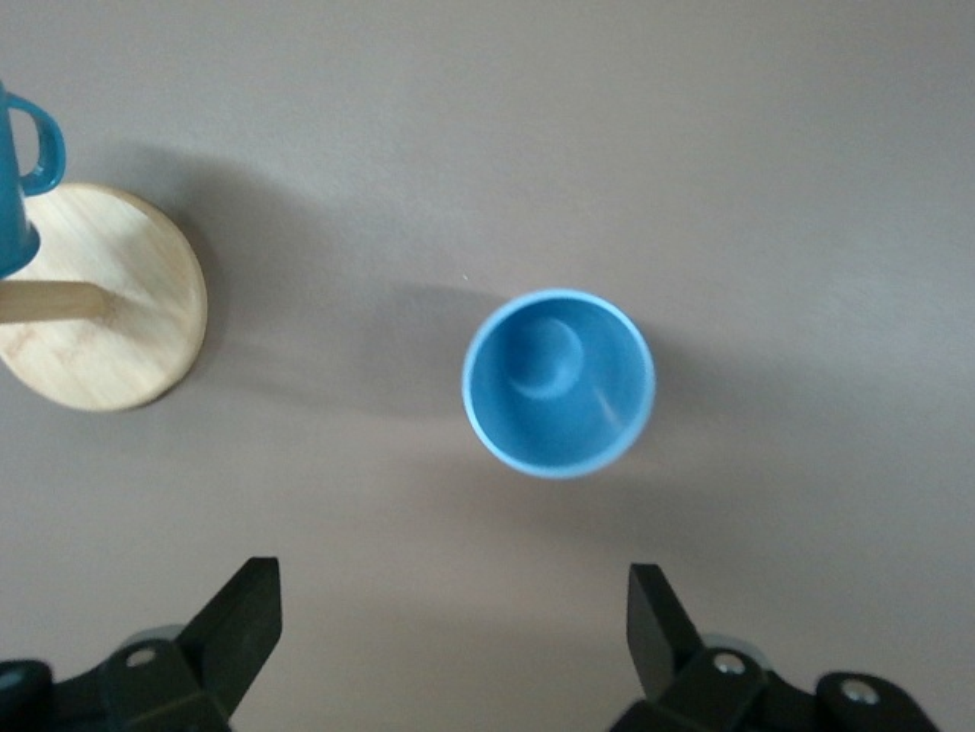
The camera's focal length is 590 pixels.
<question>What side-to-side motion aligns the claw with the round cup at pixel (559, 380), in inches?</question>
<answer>Right: 2 in</answer>
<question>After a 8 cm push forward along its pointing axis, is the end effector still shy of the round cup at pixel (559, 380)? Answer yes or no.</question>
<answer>Yes</answer>
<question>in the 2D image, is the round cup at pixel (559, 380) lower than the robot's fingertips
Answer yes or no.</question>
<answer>No</answer>
